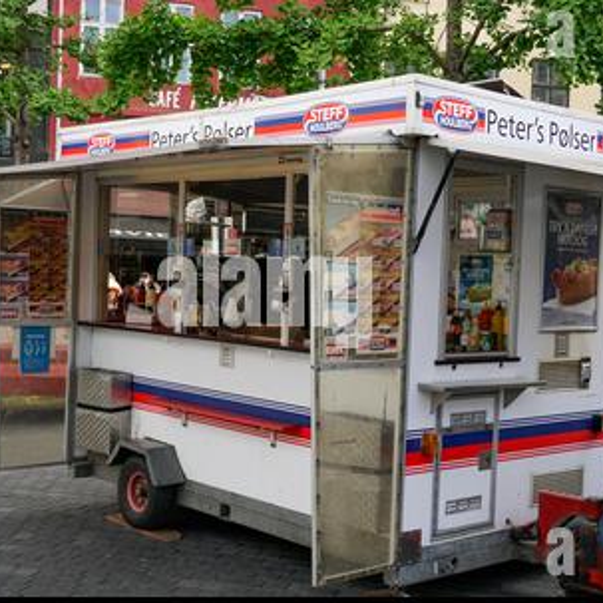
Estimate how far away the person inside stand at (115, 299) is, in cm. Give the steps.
Edges: (112, 272), (112, 320)
True span ≈ 35.4 cm
Span in pixels = 320 - 272 = 48 px
Focal length ≈ 1050 px
Depth = focal length * true span / span in pixels = 1050 * 35.4 / 48 = 774.4 cm
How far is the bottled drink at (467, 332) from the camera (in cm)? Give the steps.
Edges: (466, 312), (462, 352)
True span ≈ 22.6 cm
Span in pixels = sqrt((466 - 462)^2 + (352 - 312)^2) = 40 px
Depth = focal length * true span / span in pixels = 1050 * 22.6 / 40 = 593.2 cm
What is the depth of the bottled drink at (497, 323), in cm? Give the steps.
Edges: (499, 301), (498, 350)
True span ≈ 28.2 cm
Span in pixels = sqrt((499 - 498)^2 + (350 - 301)^2) = 49 px
Depth = focal length * true span / span in pixels = 1050 * 28.2 / 49 = 604.3 cm
